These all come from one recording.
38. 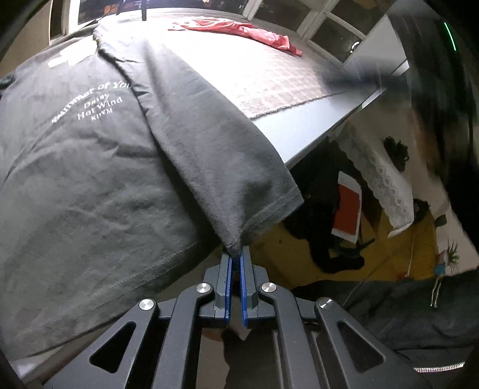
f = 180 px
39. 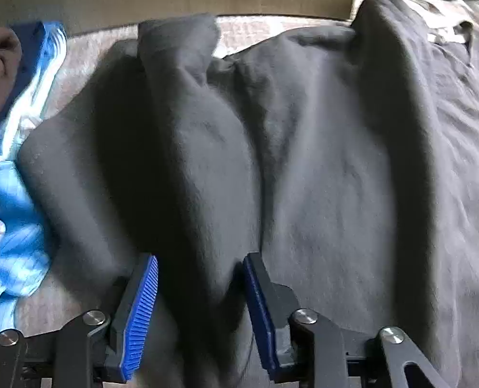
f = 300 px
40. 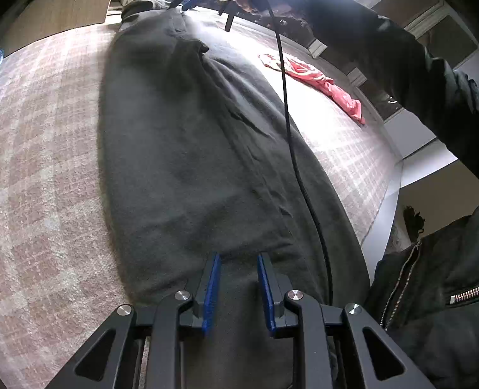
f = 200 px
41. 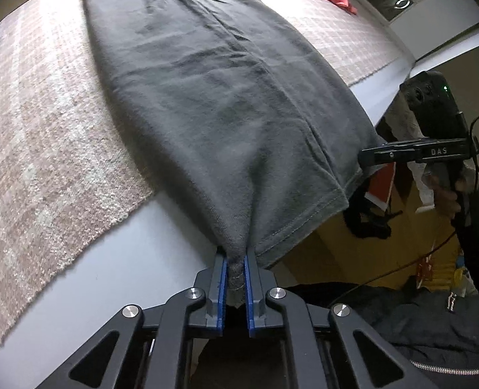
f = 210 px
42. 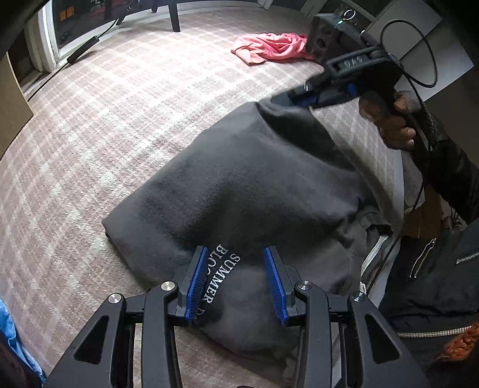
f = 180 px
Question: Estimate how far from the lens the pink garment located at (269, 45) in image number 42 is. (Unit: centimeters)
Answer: Around 28.3 centimetres.

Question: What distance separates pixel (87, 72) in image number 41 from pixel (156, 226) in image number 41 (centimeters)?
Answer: Approximately 15.4 centimetres.

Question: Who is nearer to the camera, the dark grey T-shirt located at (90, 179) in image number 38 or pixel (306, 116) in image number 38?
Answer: The dark grey T-shirt located at (90, 179) in image number 38 is closer.

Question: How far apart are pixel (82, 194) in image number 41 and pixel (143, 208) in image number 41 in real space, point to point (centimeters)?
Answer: It's about 4.7 centimetres.

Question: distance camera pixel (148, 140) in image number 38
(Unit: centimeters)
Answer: About 14.1 centimetres.

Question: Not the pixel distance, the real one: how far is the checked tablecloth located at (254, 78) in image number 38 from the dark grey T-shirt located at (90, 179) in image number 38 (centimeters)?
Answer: Approximately 28.9 centimetres.

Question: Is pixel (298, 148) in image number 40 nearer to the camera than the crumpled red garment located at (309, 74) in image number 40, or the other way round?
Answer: Pixel (298, 148) in image number 40, by the look of it.

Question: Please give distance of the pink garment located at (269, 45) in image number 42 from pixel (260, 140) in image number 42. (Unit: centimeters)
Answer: roughly 31.4 centimetres

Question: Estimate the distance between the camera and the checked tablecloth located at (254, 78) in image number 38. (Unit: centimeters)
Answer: 26.5 centimetres or so.

